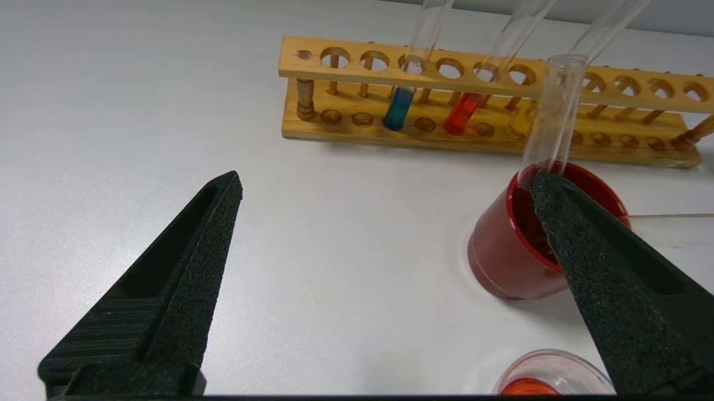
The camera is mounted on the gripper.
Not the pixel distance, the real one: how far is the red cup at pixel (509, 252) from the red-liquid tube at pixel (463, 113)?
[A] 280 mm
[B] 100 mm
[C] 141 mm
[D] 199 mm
[C] 141 mm
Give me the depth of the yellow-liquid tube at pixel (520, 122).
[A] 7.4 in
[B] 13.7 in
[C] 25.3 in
[B] 13.7 in
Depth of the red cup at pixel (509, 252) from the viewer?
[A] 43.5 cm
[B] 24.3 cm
[B] 24.3 cm
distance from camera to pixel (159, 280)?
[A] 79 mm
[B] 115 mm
[A] 79 mm
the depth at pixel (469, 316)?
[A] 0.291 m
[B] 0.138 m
[A] 0.291 m
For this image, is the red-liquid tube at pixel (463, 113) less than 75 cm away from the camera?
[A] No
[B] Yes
[B] Yes
